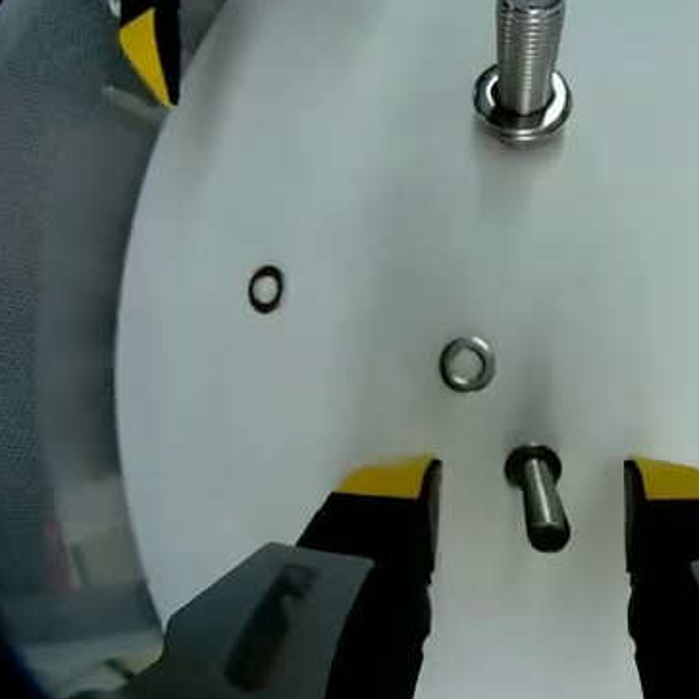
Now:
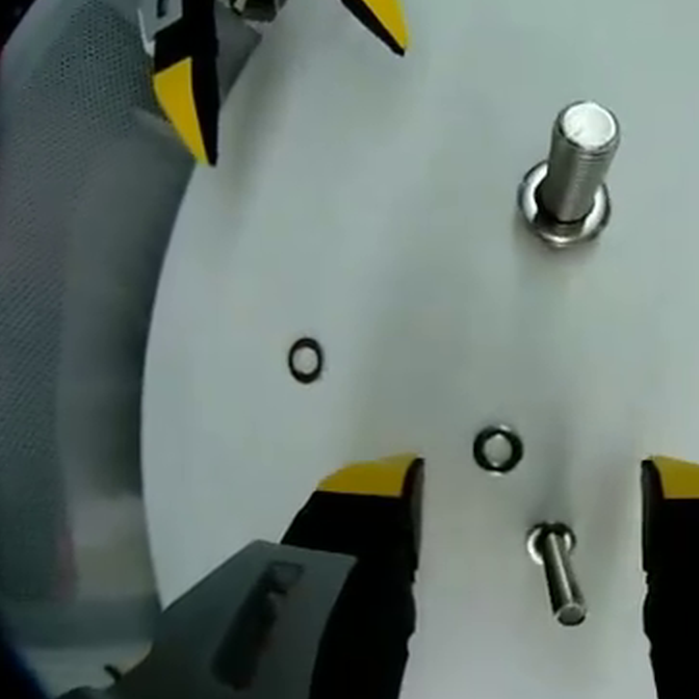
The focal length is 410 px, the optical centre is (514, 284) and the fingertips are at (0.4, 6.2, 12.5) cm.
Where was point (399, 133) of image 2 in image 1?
[357, 61]
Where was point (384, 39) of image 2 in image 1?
out of view
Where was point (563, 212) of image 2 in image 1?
[520, 104]
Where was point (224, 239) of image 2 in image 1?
[190, 187]
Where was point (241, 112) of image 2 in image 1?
[206, 67]
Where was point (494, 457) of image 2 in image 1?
[462, 374]
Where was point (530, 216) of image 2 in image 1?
[487, 113]
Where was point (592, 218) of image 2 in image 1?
[552, 111]
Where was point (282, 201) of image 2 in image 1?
[244, 140]
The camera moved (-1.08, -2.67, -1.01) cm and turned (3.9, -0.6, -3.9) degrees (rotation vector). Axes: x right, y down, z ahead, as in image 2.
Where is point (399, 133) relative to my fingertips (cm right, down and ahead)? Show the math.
Match in image 1: (357, 61)
Lens distortion: too large to triangulate
Depth ~ 18.0 cm
Right of the camera ~ -5.5 cm
Down from the camera ~ -7.2 cm
From the fingertips = (right, down, depth) - fingertips = (-5.5, -7.2, 18.0) - (0.4, 6.2, 12.5) = (-5.9, -13.4, 5.5) cm
If I closed now, would that point be between the fingertips? no
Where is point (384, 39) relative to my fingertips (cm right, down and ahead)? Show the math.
Match in image 1: out of view, so can't triangulate
Depth ~ 13.8 cm
Right of the camera ~ -5.3 cm
Down from the camera ~ -9.9 cm
From the fingertips = (right, down, depth) - fingertips = (-5.3, -9.9, 13.8) - (0.4, 6.2, 12.5) = (-5.7, -16.1, 1.3) cm
If I closed now, would that point be between the fingertips? no
